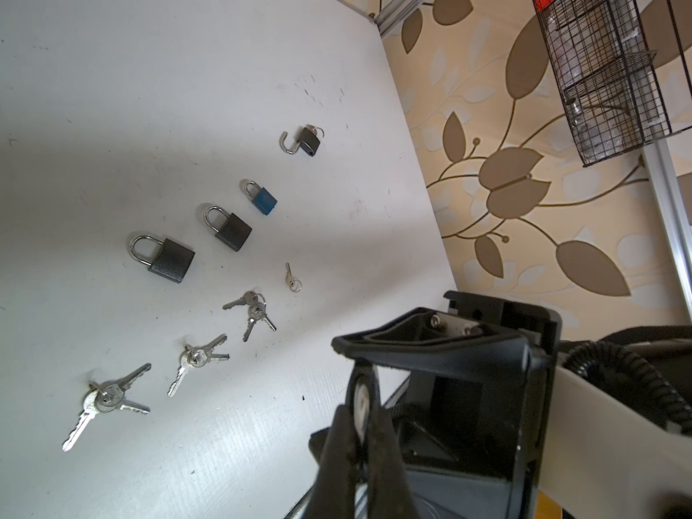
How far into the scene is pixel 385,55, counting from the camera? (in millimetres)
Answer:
Around 703mm.
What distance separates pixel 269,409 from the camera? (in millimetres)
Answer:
Around 330mm.
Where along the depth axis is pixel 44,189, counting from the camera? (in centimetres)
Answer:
Around 24.6cm.
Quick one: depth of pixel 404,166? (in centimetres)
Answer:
Around 65.7cm.
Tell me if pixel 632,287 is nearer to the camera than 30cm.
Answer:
No.
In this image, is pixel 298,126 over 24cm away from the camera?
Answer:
Yes.
